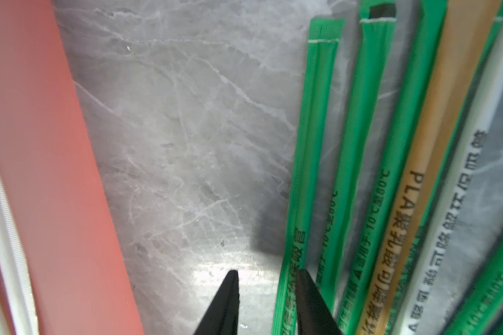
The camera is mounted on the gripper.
Question: How far must I translate sideways so my jaws align with the white straw at pixel (479, 120), in cm?
Answer: It comes to 8.0 centimeters to the right.

Question: What's the depth to the green straw at pixel (324, 36), in cm?
Answer: The camera is 9.2 centimeters from the green straw at pixel (324, 36).

Question: Relative to my gripper, is the green straw at pixel (324, 36) on the left or the right?
Answer: Should be right.

Question: Give the along-axis distance from the fingertip plane to the white straw at pixel (479, 120). Measure in cm.
Answer: 2.1 centimeters more.

